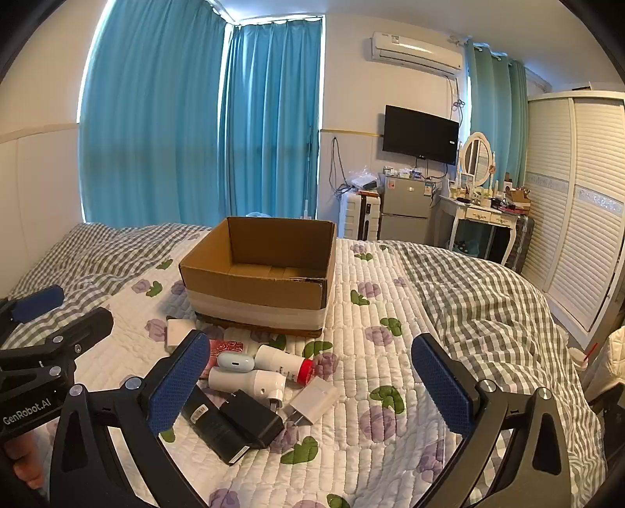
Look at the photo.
Query: Do you have the black adapter in sight? Answer yes or no.
Result: yes
Query: Guess how far the spot at pixel 232,98 is from the lens. (Unit: m) Answer in a sentence.
Result: It's 1.820 m away.
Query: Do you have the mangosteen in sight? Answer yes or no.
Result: no
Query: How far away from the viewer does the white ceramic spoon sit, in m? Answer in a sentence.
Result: No white ceramic spoon in view, so I can't say.
Query: Give a pixel on the open cardboard box, and its distance along the optical axis in m.
Result: 257,289, 0.304 m
Query: What's the depth of the spot at pixel 447,150 in this frame, in m? Answer in a sentence.
Result: The camera is 1.775 m from the spot at pixel 447,150.
Query: I'd like the distance from the camera to the grey checked blanket at 480,296. (Unit: m) Answer in a sentence.
Result: Its depth is about 0.333 m.
